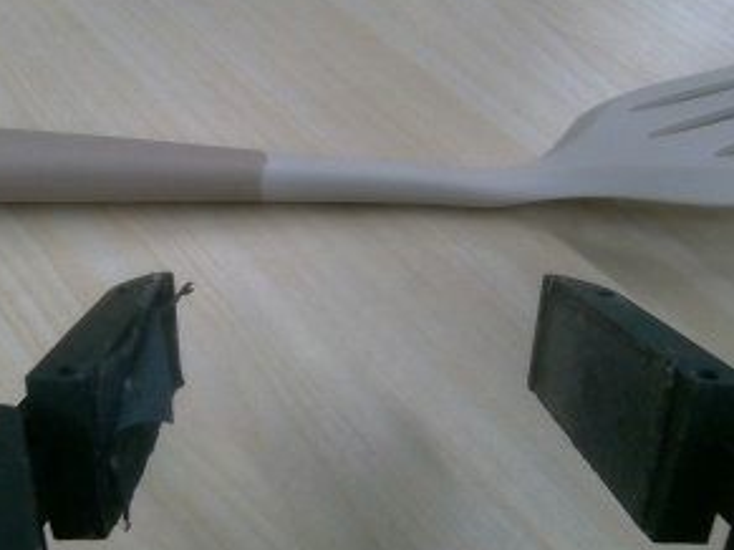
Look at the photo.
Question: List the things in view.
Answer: Slotted spatula, wood-grain surface, two gripper fingers

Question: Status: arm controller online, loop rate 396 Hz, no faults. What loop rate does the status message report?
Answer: The reported loop rate is 396 Hz.

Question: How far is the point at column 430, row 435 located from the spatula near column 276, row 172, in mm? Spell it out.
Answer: eighty-two millimetres

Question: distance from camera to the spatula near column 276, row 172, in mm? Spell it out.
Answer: one hundred fifty-four millimetres

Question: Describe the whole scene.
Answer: A beige-grey slotted spatula lies across a light wood-grain surface. Two dark gripper fingers reach in from the lower left and lower right, and the left one has a torn, ragged covering on its inner side.

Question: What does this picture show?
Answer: It shows a slotted kitchen turner lying on a pale wood-grain surface in front of an open robot gripper.

